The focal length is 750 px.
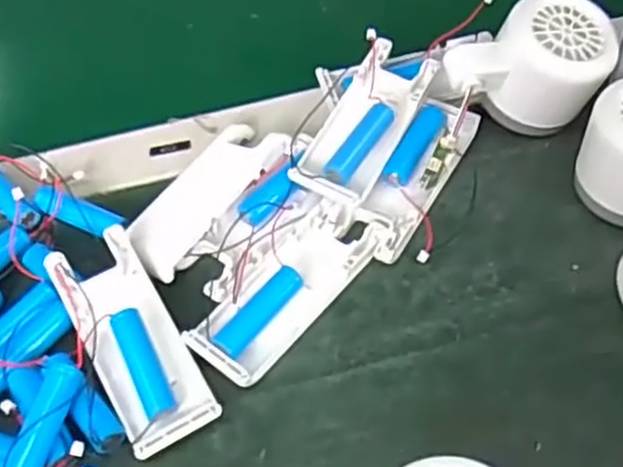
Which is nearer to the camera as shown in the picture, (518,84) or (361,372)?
(361,372)

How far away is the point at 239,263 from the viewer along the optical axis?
361mm

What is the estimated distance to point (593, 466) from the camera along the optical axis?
0.985 feet

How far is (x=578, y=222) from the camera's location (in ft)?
1.231

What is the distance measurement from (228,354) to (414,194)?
0.128 m

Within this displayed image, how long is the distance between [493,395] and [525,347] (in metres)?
0.028

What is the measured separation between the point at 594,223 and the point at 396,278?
0.104 meters

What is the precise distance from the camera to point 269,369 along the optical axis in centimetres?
33.4

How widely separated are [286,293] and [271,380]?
42 mm

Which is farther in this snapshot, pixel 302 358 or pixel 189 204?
pixel 189 204

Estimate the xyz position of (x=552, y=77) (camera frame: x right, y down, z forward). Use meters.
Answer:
(0.120, -0.078, 0.374)

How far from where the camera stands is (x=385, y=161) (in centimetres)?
38.5

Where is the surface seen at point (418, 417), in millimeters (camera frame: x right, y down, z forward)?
(46, 79, 321)

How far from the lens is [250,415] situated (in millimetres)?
324

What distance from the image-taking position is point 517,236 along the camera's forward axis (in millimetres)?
373

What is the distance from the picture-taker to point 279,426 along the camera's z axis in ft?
1.052

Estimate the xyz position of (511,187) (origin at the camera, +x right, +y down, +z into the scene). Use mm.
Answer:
(105, -24, 392)

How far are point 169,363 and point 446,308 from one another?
0.130 meters

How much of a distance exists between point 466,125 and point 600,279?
0.360 ft

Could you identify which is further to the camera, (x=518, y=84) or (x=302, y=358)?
(x=518, y=84)

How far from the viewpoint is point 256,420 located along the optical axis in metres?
0.323
